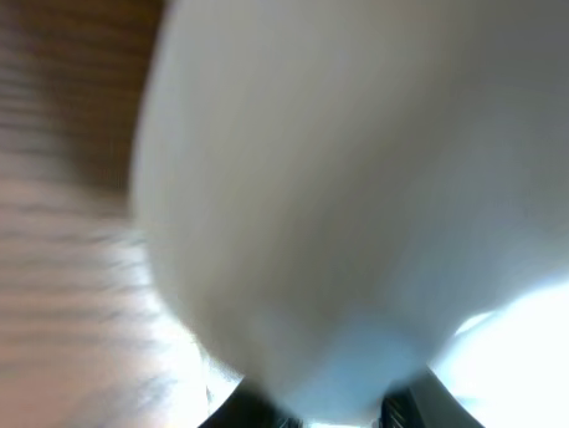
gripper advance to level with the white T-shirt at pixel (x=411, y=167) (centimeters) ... 3.4
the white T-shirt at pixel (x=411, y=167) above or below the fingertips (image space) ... above
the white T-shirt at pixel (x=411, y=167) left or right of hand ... right
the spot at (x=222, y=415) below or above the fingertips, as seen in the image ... below
